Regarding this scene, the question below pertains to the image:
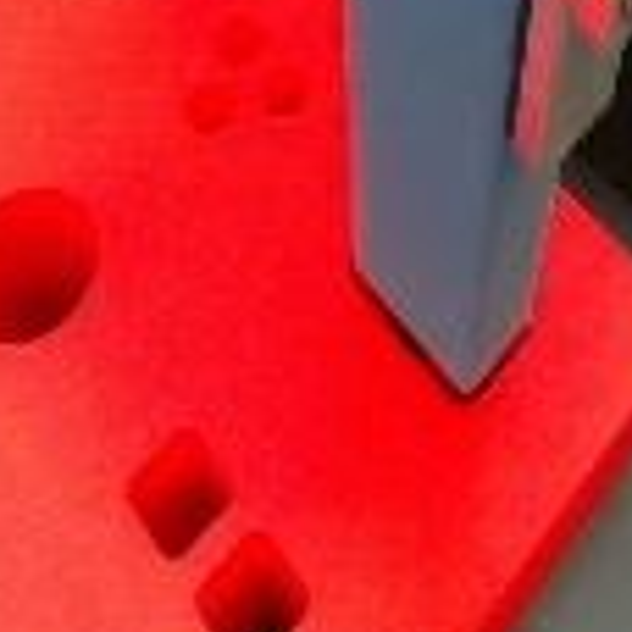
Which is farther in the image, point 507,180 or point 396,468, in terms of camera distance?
point 396,468

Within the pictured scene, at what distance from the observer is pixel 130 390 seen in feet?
0.672

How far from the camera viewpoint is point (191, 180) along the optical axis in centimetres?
22.8

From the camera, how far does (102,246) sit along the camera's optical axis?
0.221 m

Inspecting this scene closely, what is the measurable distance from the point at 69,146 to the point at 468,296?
0.122 metres

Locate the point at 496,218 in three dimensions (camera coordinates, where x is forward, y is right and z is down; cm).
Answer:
(14.8, 3.1, -1.3)

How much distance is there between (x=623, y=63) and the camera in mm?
252

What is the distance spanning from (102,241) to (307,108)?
6.0cm

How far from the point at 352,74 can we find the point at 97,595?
0.314 ft

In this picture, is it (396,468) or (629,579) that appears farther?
(629,579)

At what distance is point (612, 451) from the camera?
0.206 meters

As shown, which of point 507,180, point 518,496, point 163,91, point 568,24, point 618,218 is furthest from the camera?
point 618,218

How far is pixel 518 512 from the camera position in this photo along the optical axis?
0.622ft

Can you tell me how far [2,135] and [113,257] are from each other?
1.77 inches

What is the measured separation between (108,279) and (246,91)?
0.182 ft

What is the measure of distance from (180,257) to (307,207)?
3.3 cm

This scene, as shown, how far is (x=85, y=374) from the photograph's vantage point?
207 millimetres

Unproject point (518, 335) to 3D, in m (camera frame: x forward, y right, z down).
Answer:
(0.201, 0.047, 0.003)

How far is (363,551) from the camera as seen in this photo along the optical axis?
0.617ft

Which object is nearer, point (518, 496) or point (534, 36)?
point (534, 36)

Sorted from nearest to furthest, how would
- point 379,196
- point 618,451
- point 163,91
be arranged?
1. point 379,196
2. point 618,451
3. point 163,91

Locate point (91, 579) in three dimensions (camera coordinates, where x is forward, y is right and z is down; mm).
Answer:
(188, -46, 40)

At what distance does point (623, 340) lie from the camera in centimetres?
20.5
